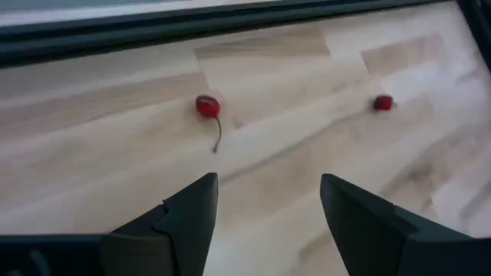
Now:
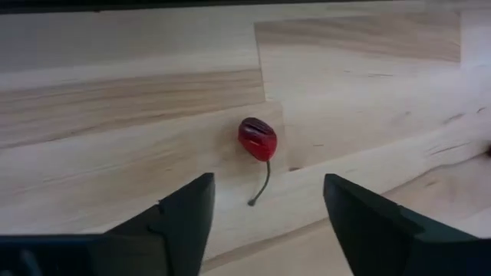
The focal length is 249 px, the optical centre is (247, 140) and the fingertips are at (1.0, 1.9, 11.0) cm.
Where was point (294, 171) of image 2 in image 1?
[238, 129]
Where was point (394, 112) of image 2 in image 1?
[296, 87]
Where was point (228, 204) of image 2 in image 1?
[198, 151]
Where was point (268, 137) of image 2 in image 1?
[215, 103]
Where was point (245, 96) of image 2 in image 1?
[195, 88]
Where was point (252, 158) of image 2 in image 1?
[207, 121]
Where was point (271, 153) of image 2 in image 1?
[218, 112]
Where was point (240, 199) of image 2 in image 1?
[205, 148]
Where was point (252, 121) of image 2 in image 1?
[204, 96]
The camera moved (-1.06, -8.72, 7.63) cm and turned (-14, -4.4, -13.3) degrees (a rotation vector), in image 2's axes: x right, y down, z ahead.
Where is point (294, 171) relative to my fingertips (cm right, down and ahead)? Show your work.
Same point in image 1: (238, 129)
Lens distortion: small
Corrected for the turn = (238, 129) rotated by (14, 4.4, 13.3) degrees = (267, 67)
Disparity in y = 67 - 171 = -104 px
Pixels from centre = 67 - 140 = -73 px
Depth = (focal length * move down - pixels from centre * move ahead) / disparity = (249 * (-8.72) - (-73) * 7.63) / (-104) = (-2171.28 - (-556.99)) / (-104) = -1614.29 / (-104) = 15.5 cm
Right of the camera = (x - centre x) * depth / focal length = (294 - 247) * 15.5 / 249 = 2.9 cm
Down from the camera = (y - centre y) * depth / focal length = (171 - 140) * 15.5 / 249 = 1.9 cm
From the fingertips = (right, down, depth) - fingertips = (2.9, 1.9, 15.5) - (1.0, 1.9, 11.0) = (1.9, 0.0, 4.5) cm
Would closing now pinch that exact spot? no
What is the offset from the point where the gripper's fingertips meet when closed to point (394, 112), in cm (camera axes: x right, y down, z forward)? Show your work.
Same point in image 1: (296, 87)
Lens distortion: small
Corrected for the turn = (296, 87) rotated by (14, 4.4, 13.3) degrees = (341, 34)
Disparity in y = 34 - 112 = -78 px
Pixels from centre = 34 - 140 = -106 px
Depth = (focal length * move down - pixels from centre * move ahead) / disparity = (249 * (-8.72) - (-106) * 7.63) / (-78) = (-2171.28 - (-808.78)) / (-78) = -1362.5 / (-78) = 17.5 cm
Right of the camera = (x - centre x) * depth / focal length = (394 - 247) * 17.5 / 249 = 10.3 cm
Down from the camera = (y - centre y) * depth / focal length = (112 - 140) * 17.5 / 249 = -2.0 cm
From the fingertips = (right, down, depth) - fingertips = (10.3, -2.0, 17.5) - (1.0, 1.9, 11.0) = (9.3, -3.9, 6.5) cm
Would closing now pinch that exact spot? no
